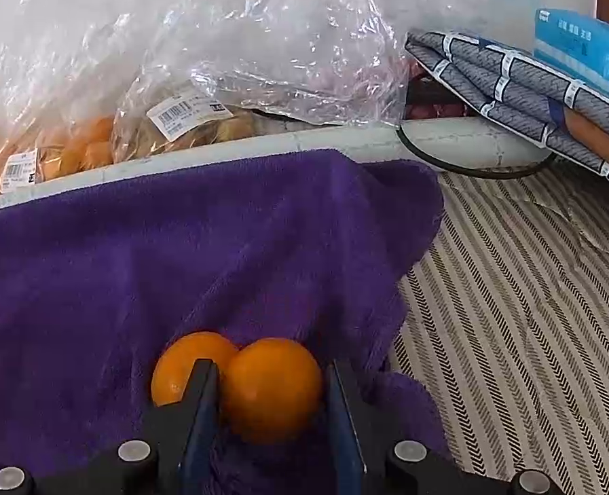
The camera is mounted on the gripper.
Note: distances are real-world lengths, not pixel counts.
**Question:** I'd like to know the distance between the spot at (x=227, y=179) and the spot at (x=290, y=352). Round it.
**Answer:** 12 centimetres

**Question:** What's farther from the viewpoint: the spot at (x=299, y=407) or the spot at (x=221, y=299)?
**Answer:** the spot at (x=221, y=299)

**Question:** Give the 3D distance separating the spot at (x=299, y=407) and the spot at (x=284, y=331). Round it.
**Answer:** 6 centimetres

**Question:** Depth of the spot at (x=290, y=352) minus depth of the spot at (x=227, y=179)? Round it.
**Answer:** -10 centimetres

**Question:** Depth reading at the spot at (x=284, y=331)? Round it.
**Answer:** 16 centimetres

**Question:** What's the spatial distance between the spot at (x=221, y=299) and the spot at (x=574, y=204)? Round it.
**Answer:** 21 centimetres

